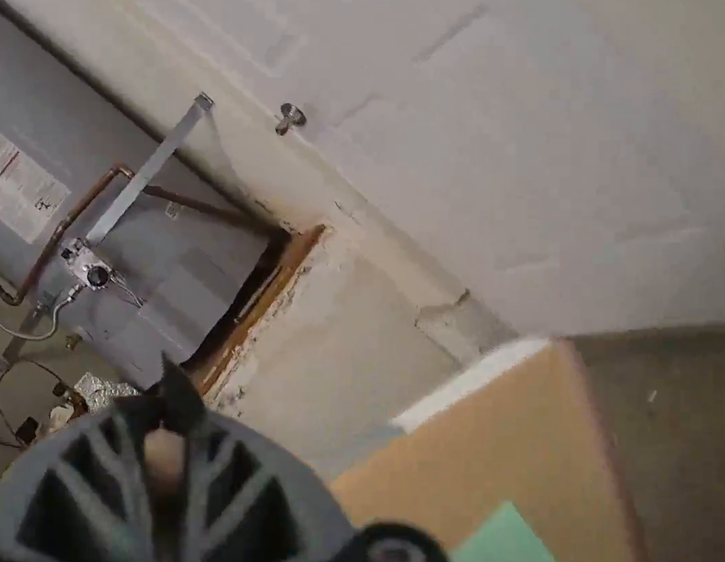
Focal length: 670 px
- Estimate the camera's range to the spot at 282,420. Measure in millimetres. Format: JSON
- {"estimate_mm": 1713}
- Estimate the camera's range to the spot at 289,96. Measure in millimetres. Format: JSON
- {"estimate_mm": 1517}
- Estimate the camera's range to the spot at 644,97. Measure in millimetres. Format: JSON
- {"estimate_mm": 1027}
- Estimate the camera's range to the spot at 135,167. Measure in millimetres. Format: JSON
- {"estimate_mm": 1745}
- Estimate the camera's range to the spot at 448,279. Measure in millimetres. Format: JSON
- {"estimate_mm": 1803}
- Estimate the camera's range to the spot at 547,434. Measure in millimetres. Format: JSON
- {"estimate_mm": 351}
